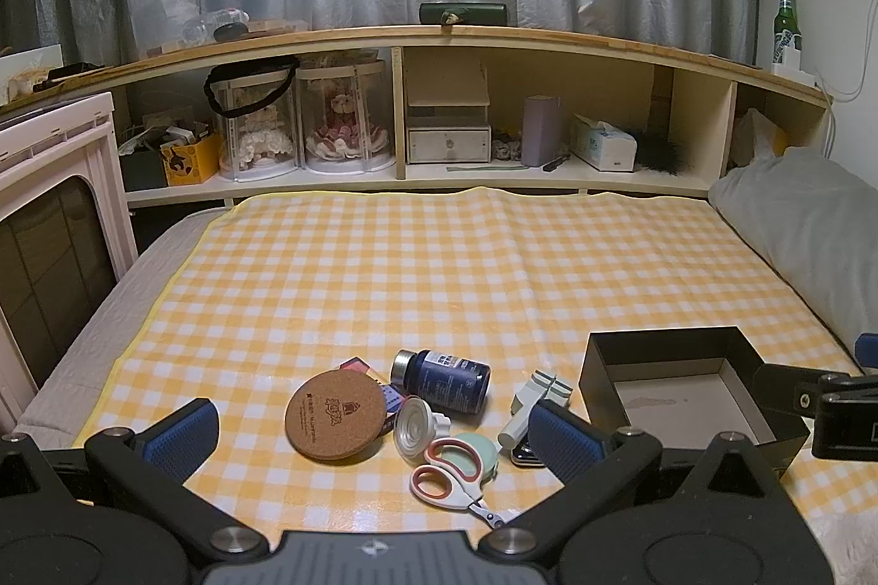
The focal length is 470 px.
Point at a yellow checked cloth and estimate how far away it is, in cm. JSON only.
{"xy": [288, 287], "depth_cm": 61.6}
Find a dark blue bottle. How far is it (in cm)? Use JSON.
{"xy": [453, 384], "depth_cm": 42.5}
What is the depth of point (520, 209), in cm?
76.7
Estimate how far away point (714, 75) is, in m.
0.660
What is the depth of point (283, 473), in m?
0.382
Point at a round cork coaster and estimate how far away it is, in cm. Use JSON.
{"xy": [334, 415], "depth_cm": 41.9}
